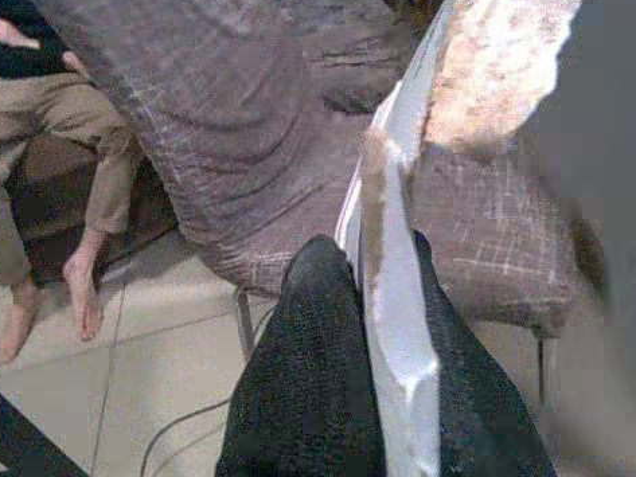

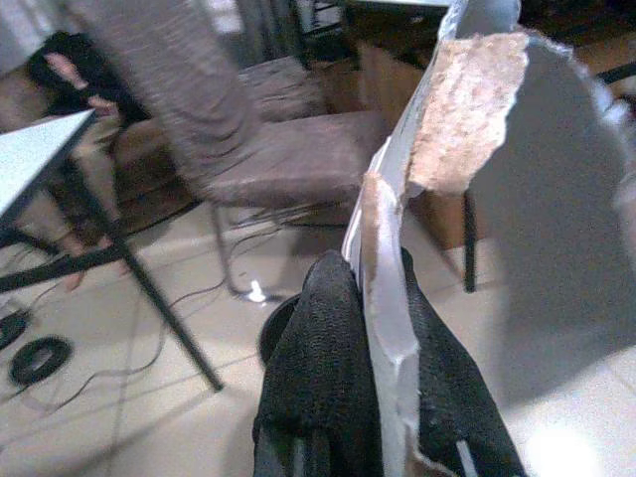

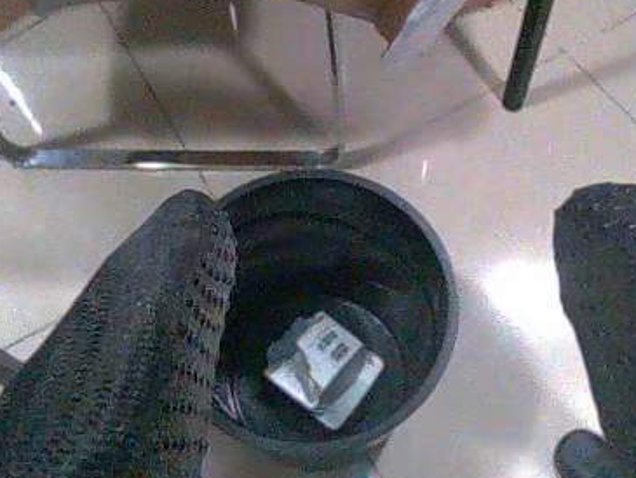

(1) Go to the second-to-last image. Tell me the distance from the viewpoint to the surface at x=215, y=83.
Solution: Roughly 1.131 m.
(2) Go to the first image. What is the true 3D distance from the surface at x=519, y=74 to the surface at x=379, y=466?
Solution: Roughly 0.057 m.
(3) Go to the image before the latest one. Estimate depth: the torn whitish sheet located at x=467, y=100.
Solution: Roughly 0.076 m.
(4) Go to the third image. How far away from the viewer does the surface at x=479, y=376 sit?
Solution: Roughly 0.827 m.
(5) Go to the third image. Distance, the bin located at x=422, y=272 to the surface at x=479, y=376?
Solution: Roughly 0.218 m.
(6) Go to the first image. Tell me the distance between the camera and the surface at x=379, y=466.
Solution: Roughly 0.062 m.
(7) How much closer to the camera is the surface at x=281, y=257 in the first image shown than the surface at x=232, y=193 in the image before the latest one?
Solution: 0.307 m.
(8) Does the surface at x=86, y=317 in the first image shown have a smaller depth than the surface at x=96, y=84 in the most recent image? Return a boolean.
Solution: False
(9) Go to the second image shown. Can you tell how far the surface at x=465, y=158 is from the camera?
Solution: Roughly 0.077 m.
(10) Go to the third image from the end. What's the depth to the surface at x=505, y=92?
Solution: Roughly 0.080 m.
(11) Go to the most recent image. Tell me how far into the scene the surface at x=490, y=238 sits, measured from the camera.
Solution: Roughly 0.897 m.
